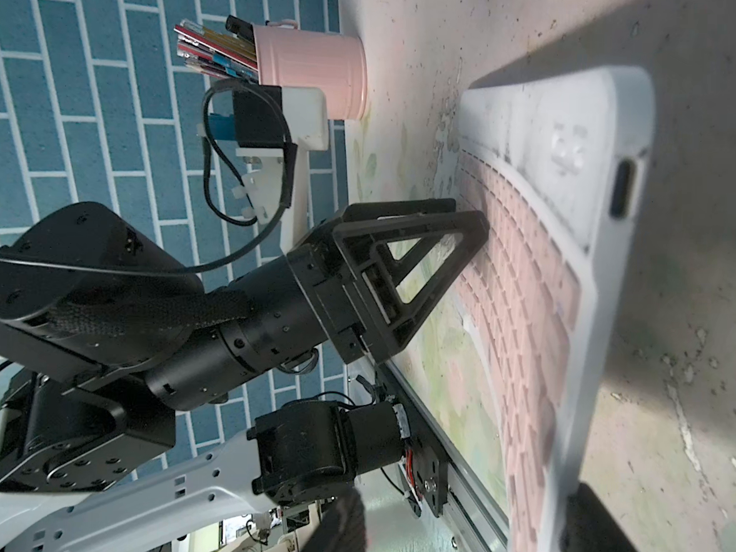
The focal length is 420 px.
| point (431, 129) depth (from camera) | 33.7 cm |
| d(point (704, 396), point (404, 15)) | 34.6 cm |
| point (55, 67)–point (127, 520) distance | 48.4 cm |
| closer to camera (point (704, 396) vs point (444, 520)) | point (704, 396) |
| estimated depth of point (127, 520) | 38.6 cm |
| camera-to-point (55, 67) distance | 57.6 cm |
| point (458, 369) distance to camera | 34.3 cm |
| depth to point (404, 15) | 35.7 cm |
